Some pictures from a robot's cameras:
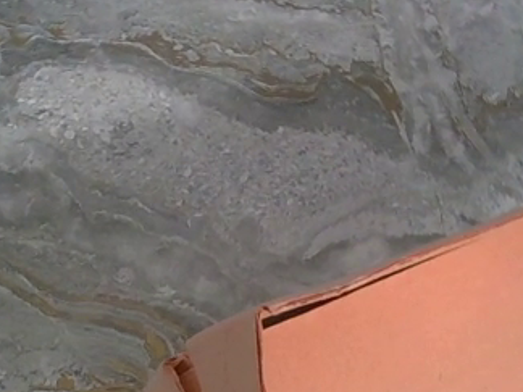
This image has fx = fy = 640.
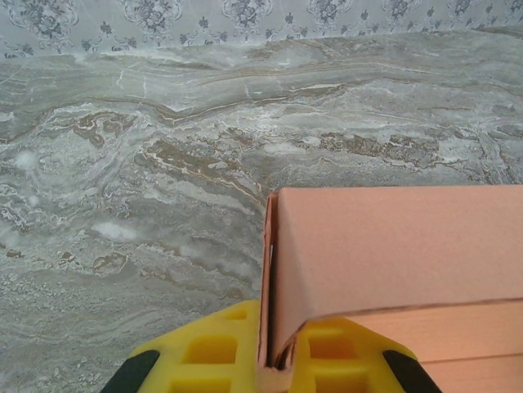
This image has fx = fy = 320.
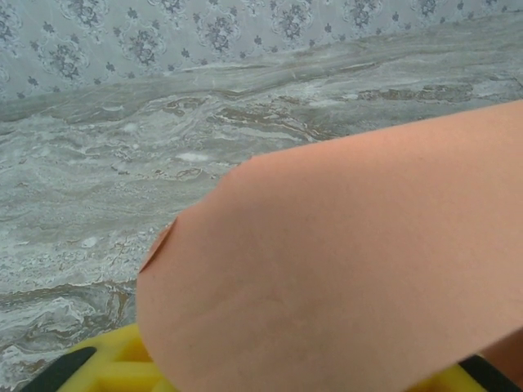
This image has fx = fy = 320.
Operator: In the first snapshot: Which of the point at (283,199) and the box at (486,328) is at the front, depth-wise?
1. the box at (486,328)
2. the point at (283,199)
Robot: 1.
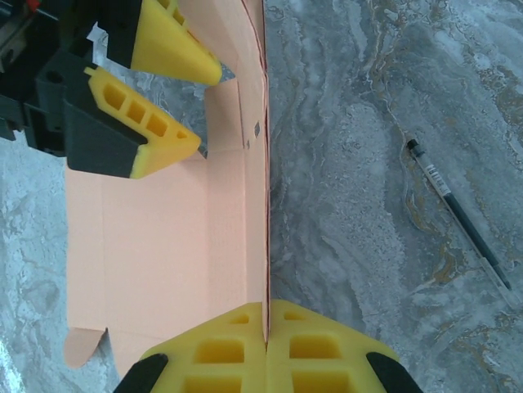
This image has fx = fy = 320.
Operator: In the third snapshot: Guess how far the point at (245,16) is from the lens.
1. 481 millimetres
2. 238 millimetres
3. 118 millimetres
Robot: 1.
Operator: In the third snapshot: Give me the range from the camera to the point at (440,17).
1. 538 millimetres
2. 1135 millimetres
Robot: 1.
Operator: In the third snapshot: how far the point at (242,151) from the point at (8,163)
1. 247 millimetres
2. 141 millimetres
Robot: 1.
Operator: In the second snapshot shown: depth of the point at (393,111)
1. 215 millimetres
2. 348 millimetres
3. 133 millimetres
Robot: 2.
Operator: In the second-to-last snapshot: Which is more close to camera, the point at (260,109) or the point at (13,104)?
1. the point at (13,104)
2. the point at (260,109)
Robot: 2.
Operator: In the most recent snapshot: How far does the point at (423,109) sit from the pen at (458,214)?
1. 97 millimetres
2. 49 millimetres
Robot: 1.
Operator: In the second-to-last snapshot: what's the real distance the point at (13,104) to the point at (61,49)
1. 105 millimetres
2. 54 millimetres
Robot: 1.
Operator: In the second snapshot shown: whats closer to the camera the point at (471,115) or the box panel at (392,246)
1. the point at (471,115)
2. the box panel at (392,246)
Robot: 2.
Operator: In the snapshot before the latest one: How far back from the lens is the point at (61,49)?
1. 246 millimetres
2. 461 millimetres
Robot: 2.
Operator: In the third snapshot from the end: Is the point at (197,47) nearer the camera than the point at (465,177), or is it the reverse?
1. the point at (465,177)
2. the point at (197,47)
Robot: 1.
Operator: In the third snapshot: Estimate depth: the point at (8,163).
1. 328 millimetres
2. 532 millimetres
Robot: 1.
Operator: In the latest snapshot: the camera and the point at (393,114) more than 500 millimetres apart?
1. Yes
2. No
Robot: 2.
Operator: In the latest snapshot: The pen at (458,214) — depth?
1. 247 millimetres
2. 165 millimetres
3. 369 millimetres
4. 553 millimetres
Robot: 1.
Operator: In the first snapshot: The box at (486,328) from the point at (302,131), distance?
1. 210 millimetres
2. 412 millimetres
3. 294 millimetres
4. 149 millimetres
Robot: 4.
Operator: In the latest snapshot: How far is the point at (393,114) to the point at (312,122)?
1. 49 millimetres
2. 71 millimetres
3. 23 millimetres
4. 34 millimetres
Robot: 2.
